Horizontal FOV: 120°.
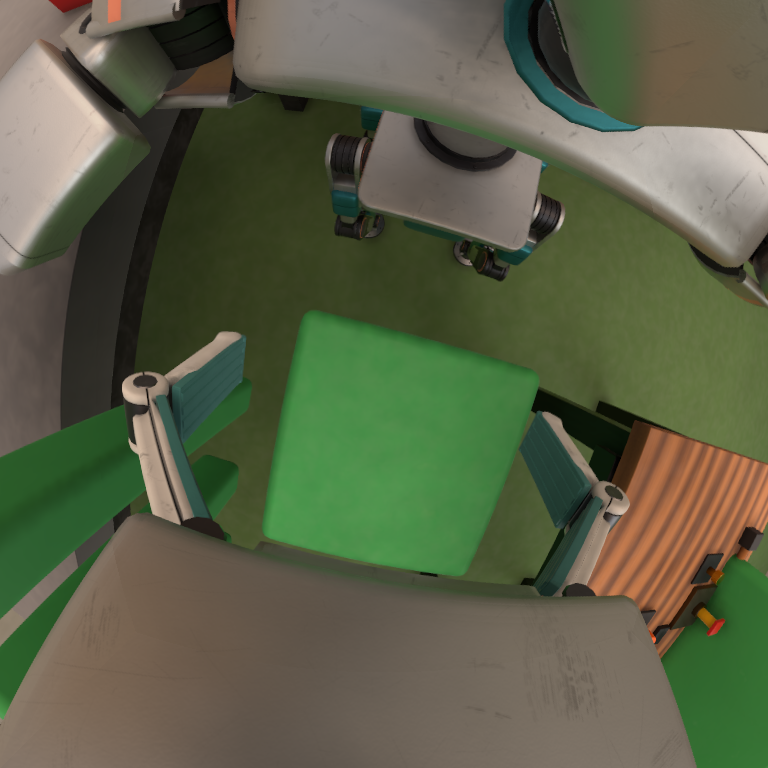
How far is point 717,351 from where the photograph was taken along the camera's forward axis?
3.889 ft

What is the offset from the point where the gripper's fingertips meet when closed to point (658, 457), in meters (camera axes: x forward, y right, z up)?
(0.235, 0.382, -0.098)

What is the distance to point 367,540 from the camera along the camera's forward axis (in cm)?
72.1

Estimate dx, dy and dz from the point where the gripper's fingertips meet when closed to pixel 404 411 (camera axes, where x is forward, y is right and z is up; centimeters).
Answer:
(50.1, 3.4, -4.5)

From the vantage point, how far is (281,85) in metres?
0.146

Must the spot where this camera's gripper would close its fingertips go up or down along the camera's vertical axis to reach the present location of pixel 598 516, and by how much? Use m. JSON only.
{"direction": "down", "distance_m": 0.039}

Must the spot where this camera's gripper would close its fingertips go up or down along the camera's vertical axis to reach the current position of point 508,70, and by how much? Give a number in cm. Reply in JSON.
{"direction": "up", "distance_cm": 15.5}

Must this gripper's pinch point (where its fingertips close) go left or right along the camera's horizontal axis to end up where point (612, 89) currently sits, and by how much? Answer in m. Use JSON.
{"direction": "right", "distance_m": 0.043}

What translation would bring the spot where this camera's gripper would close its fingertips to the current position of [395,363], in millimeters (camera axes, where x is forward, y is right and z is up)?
(485, 17, 42)

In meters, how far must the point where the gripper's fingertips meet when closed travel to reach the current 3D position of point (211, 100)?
0.278

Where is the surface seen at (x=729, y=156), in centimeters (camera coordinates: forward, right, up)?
(11.3, 19.8, 13.1)

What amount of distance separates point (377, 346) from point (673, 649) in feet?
3.169

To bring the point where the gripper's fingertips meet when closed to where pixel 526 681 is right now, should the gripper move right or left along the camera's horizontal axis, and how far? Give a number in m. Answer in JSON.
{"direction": "right", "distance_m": 0.016}

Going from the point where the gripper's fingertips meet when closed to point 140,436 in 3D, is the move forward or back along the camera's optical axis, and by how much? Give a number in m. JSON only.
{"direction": "back", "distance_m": 0.080}

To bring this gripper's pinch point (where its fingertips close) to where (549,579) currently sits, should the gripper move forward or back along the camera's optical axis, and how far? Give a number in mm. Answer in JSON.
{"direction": "back", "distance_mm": 94}

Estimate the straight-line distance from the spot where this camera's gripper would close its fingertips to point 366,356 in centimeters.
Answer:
48.6

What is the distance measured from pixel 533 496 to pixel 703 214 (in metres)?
1.288

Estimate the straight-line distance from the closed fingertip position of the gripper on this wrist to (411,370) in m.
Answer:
0.491

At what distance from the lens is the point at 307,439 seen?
0.679 metres

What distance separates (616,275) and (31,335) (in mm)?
1588
